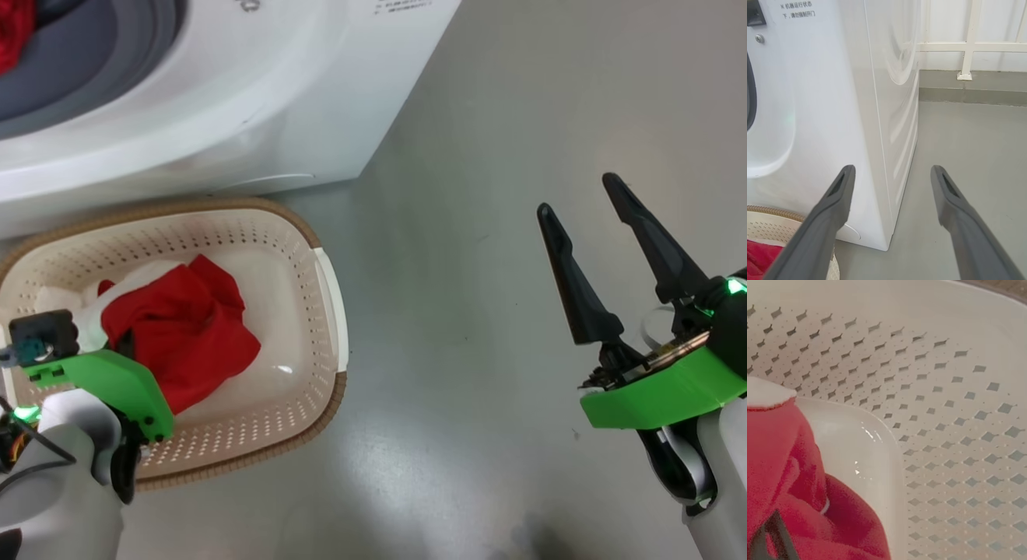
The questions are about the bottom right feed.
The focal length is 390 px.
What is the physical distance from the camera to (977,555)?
20.1 centimetres

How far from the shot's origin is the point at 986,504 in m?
0.203

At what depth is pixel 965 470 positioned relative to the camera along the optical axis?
0.211 m

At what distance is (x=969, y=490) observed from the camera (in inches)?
8.22

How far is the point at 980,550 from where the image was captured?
0.659ft

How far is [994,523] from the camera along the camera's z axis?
0.199m

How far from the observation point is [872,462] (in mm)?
248
